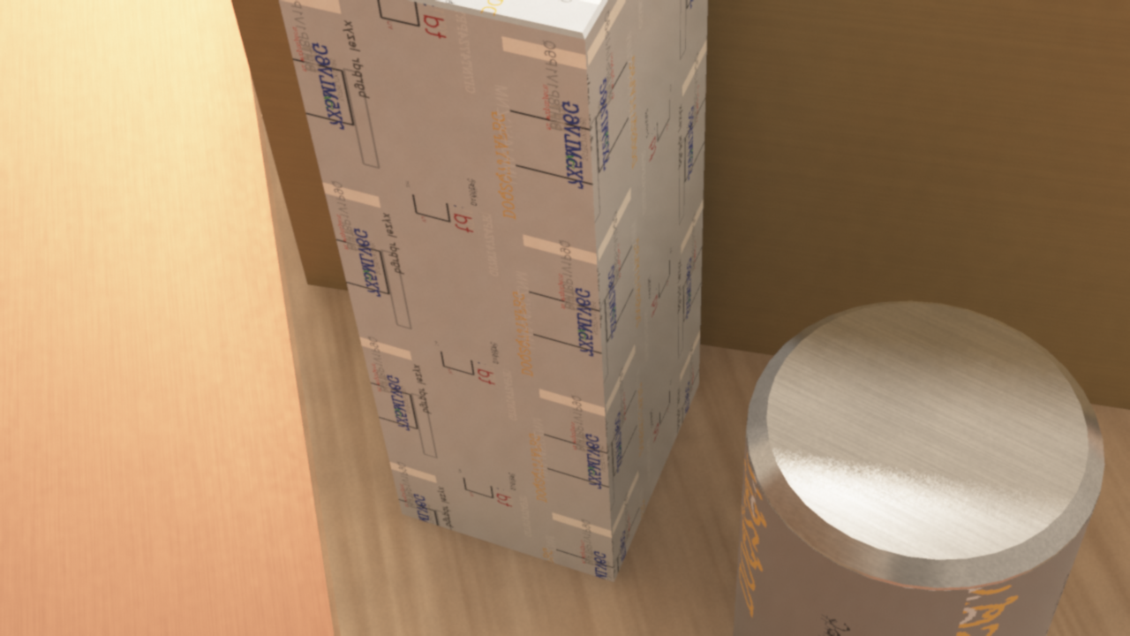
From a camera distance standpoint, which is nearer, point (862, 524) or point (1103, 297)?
point (862, 524)

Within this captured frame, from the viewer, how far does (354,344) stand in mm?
492

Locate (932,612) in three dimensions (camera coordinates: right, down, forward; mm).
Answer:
(74, 59, 314)

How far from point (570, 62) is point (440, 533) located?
0.193 m

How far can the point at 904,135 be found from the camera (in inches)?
15.78

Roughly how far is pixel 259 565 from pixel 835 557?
2.907 feet

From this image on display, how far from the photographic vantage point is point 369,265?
363mm

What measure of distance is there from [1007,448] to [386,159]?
0.468ft

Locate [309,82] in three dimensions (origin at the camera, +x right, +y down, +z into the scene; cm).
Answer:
(-5.3, -4.9, 32.3)

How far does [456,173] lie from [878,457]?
10.5 centimetres

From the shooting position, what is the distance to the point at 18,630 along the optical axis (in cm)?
111.9

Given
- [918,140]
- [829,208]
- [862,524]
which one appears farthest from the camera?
[829,208]

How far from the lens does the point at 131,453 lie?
121.4cm

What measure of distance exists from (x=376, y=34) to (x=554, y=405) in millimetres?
111

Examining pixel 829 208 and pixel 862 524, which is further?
pixel 829 208

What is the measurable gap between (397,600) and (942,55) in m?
0.204

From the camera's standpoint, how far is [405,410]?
0.406 m

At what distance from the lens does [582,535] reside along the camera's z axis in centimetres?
41.9

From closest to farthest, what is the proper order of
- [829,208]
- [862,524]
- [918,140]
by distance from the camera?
[862,524] → [918,140] → [829,208]

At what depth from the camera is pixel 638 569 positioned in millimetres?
435

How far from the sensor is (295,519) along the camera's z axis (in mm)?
1167

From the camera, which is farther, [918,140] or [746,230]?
[746,230]

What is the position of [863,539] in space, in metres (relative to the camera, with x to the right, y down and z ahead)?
(0.059, 0.044, 0.310)
